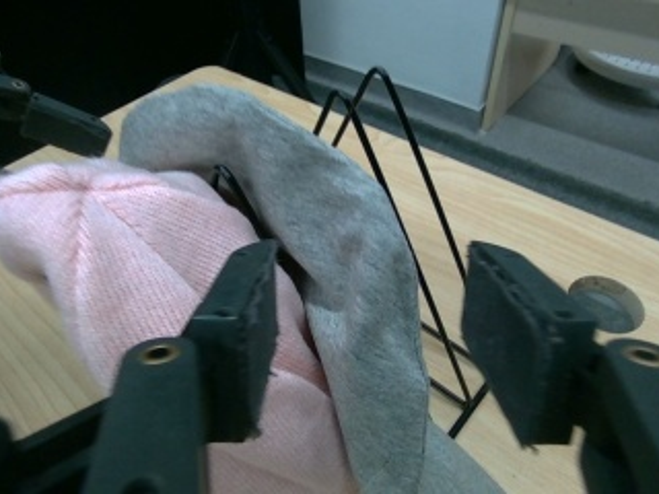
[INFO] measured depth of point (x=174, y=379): 0.061 m
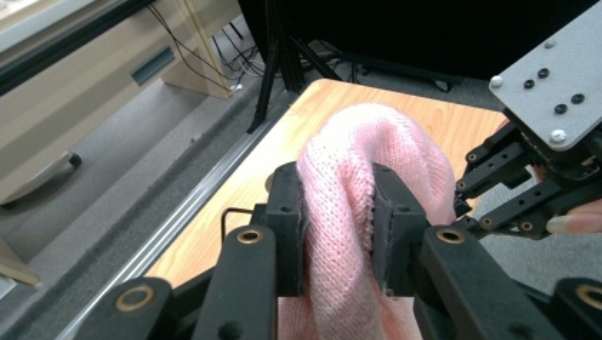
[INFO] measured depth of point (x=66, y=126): 1.102 m
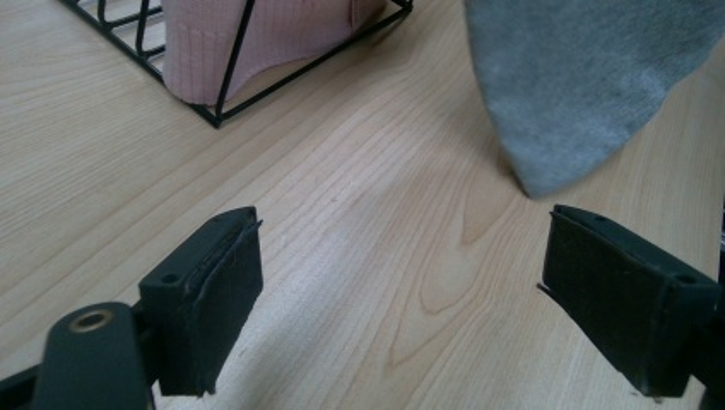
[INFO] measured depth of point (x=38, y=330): 0.132 m
